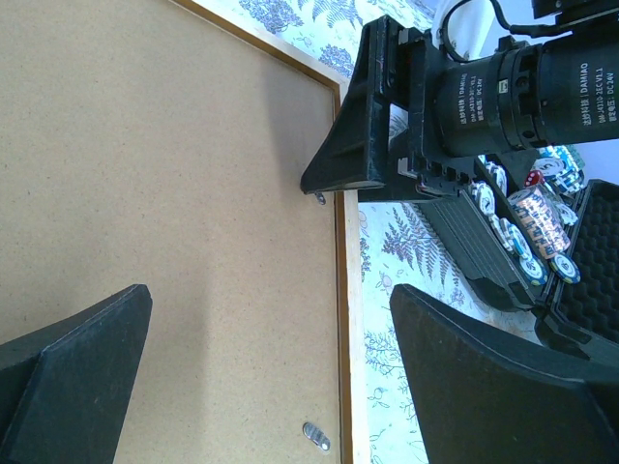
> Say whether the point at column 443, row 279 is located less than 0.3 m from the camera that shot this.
no
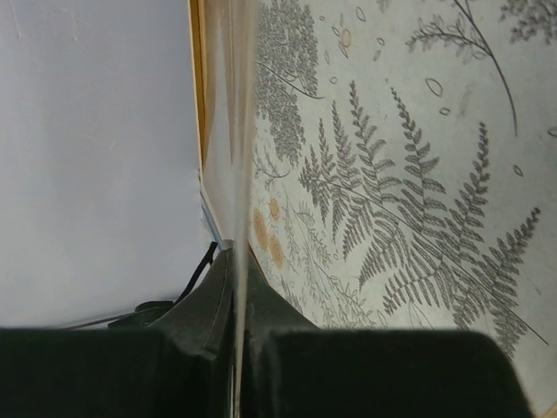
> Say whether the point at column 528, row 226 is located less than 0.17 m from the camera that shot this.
yes
